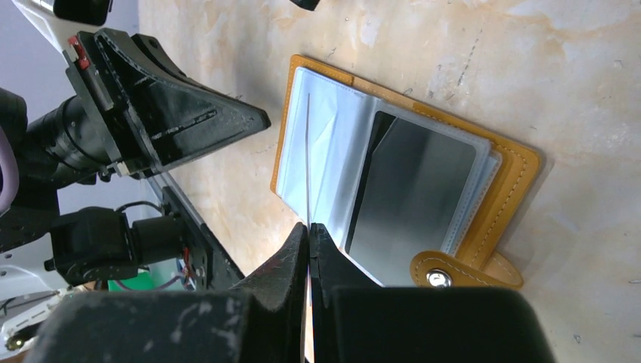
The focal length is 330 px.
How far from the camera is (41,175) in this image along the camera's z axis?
0.838 ft

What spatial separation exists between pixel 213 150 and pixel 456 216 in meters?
0.166

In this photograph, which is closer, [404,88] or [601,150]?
[601,150]

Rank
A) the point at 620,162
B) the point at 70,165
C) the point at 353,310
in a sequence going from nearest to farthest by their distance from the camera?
the point at 353,310, the point at 620,162, the point at 70,165

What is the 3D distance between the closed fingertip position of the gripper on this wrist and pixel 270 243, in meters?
0.146

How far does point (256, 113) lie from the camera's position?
0.224 m

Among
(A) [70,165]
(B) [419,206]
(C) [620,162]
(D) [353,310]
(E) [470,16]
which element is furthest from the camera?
(A) [70,165]

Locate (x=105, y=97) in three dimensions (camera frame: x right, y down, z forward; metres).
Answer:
(-0.142, -0.056, 0.213)

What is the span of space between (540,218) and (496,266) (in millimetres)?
26

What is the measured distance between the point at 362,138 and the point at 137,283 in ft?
1.989

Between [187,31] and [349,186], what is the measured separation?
313 millimetres

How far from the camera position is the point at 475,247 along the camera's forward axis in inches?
5.27

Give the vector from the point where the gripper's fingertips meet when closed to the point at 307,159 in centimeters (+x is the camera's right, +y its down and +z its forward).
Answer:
(-0.5, -3.6, 6.3)

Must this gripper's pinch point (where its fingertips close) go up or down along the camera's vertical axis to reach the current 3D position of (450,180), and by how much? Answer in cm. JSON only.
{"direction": "up", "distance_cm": 2.2}

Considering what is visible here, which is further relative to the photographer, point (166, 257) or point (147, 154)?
point (166, 257)

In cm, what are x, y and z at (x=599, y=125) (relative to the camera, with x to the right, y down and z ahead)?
(8.8, -1.8, 10.3)

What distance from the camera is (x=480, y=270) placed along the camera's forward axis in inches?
5.25

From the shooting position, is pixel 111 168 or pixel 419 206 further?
pixel 111 168

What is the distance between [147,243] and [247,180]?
0.210m

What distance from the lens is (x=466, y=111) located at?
13.6cm

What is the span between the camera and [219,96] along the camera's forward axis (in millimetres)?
226

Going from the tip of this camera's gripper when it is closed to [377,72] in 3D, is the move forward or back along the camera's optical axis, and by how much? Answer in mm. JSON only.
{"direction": "forward", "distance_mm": 20}

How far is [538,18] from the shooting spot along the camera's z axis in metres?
0.111

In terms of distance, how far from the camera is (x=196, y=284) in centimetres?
44.1

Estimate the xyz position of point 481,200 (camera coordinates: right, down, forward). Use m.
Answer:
(0.064, 0.007, 0.129)

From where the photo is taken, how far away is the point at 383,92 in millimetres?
167

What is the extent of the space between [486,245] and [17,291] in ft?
1.510
